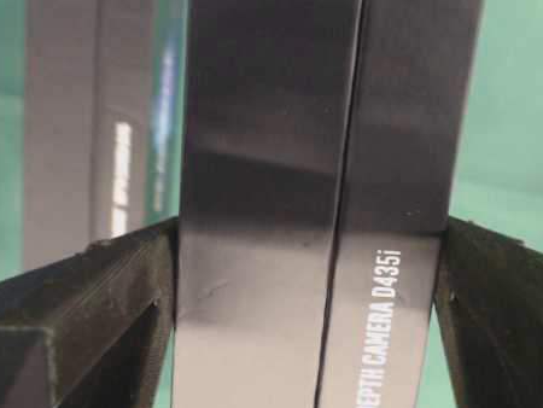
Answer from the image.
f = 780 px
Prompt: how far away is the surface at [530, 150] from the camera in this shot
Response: ~0.433 meters

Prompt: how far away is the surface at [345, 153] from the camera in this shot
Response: ~0.142 meters

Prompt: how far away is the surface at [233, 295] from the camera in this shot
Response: ~0.154 meters

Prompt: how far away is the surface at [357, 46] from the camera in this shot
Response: ~0.136 meters

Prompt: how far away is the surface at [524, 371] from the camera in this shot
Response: ~0.108 meters

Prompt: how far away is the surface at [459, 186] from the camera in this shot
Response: ~0.441 meters

